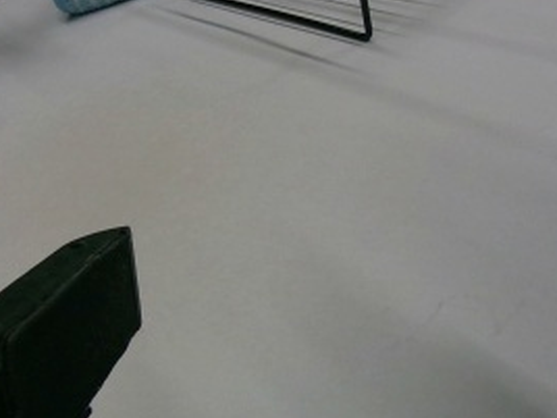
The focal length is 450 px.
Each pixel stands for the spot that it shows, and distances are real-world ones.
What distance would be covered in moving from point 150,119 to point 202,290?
13.2 cm

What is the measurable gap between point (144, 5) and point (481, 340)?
0.381 m

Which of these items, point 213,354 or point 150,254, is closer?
point 213,354

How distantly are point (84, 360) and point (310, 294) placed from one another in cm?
9.6

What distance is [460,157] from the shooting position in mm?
183

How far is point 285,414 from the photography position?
0.135m

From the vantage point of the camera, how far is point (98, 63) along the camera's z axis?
340 mm

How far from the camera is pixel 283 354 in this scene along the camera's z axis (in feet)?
0.486

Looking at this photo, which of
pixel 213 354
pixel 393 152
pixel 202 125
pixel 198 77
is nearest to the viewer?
pixel 213 354

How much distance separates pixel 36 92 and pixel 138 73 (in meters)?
0.082

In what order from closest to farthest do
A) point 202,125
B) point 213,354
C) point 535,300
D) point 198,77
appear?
point 535,300
point 213,354
point 202,125
point 198,77

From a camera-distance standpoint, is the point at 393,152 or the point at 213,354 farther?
the point at 393,152

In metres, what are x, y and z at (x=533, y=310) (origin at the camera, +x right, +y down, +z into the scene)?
(0.079, 0.031, 0.133)

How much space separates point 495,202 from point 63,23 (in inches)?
16.05

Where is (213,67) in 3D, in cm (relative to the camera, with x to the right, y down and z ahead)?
(-4.1, -8.9, 28.9)

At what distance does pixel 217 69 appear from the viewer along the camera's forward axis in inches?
11.28

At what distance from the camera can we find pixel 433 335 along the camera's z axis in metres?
0.137

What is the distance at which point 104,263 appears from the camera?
82 mm

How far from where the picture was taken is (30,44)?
0.405 metres

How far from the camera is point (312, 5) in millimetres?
312

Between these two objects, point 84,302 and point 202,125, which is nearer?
point 84,302

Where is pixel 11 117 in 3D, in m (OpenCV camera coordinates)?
(-0.180, -0.062, 0.319)

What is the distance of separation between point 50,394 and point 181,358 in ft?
0.310
